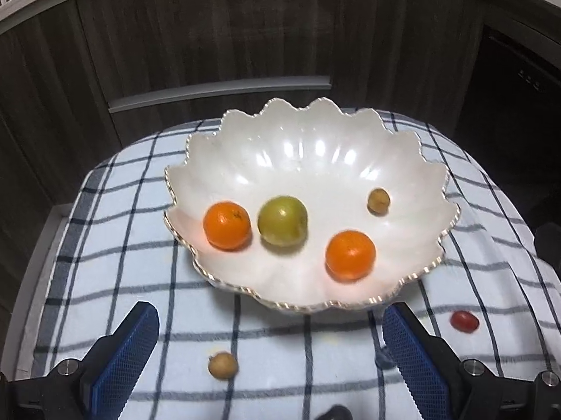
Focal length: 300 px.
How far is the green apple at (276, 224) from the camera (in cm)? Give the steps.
Actual size ≈ 4.7 cm
Edge pixels: (257, 224), (307, 224)
Size in the image = 307 − 257 = 50 px
Distance = focal length × actual size / size in the image = 300 × 4.7 / 50 = 28.2 cm
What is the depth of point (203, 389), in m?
0.214
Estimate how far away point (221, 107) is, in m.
0.736
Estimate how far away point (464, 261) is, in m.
0.275
